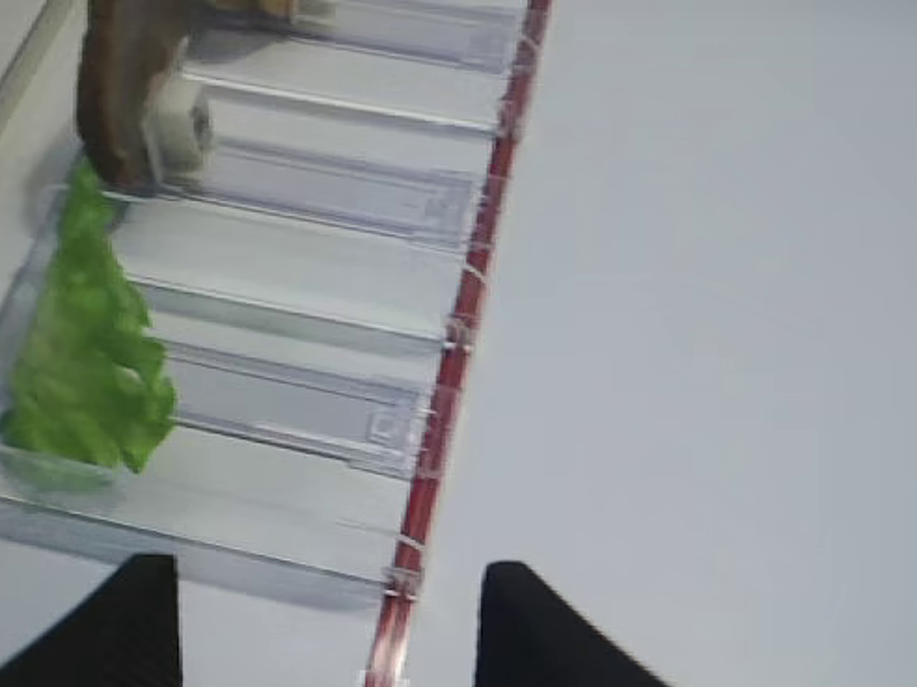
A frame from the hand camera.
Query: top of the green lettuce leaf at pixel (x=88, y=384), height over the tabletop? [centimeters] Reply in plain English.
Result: Its top is 10 cm up.
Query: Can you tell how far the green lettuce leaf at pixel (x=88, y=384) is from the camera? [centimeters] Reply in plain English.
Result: It's 31 cm away.
